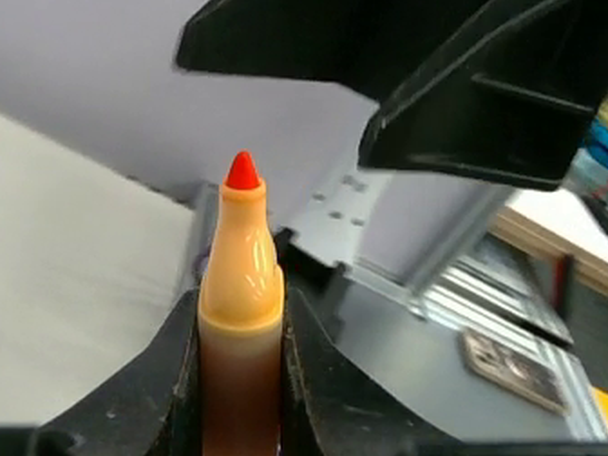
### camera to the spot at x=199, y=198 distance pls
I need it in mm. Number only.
791

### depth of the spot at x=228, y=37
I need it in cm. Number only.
19.9

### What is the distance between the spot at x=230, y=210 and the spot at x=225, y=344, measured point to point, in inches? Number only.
0.9

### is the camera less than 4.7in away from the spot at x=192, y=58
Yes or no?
no

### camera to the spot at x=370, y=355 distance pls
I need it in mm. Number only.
744

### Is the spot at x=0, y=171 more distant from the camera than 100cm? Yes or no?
no

